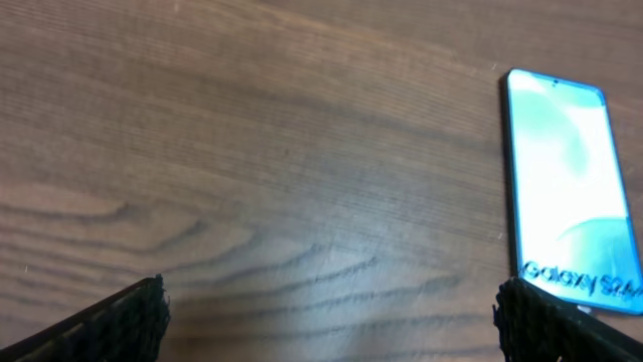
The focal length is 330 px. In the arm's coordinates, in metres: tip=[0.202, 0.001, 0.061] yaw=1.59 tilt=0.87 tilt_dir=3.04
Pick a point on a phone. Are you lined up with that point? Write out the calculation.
Phone: at (575, 252)
Where the gripper would land if it went straight down: (297, 306)
Gap right in the picture: about 0.159 m
Gap up in the picture: about 0.031 m
Picture right, in the arm's axes = (cos(yaw), sin(yaw)) = (cos(1.59), sin(1.59)) = (-0.019, 1.000)
Picture up, in the arm's axes = (-sin(yaw), cos(yaw)) = (-1.000, -0.019)
Move = gap right * picture right + gap up * picture up = 0.159 * (-0.019, 1.000) + 0.031 * (-1.000, -0.019) = (-0.034, 0.158) m
New position = tip + move = (0.202, 0.001) + (-0.034, 0.158) = (0.168, 0.159) m
Distance to move = sqrt((-0.034)^2 + 0.158^2) = 0.162 m
Lined up (within 0.02 m)? 0.162 >= 0.02, so no
